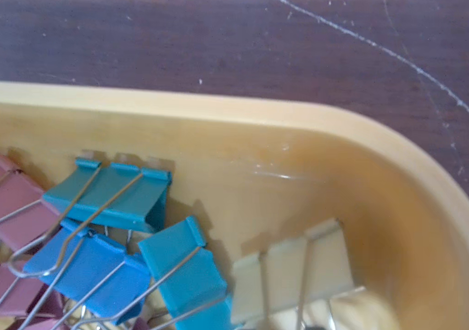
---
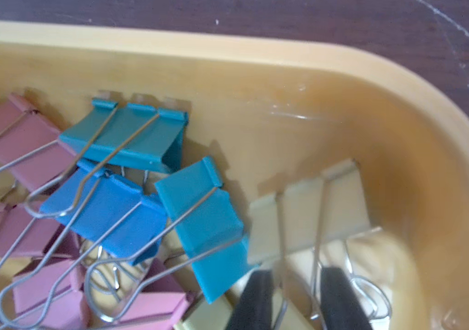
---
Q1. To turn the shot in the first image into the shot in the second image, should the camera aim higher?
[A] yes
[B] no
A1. B

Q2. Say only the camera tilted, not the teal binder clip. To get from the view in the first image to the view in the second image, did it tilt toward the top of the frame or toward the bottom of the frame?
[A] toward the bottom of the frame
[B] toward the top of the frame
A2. A

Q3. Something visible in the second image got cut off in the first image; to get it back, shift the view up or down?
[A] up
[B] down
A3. B

